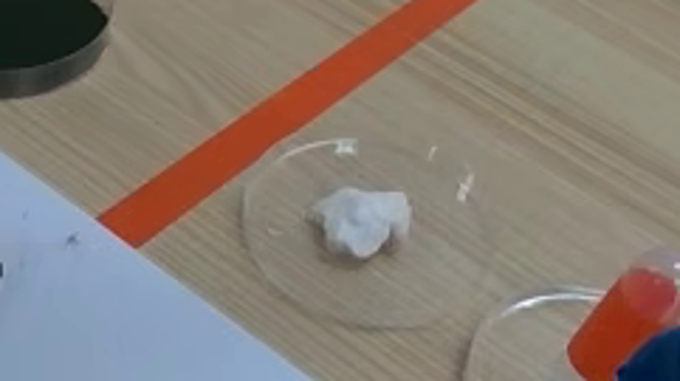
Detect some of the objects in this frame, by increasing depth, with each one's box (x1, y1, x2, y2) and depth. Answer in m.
1. white cotton ball: [308, 186, 412, 260]; 0.383 m
2. clear petri dish: [243, 138, 494, 330]; 0.396 m

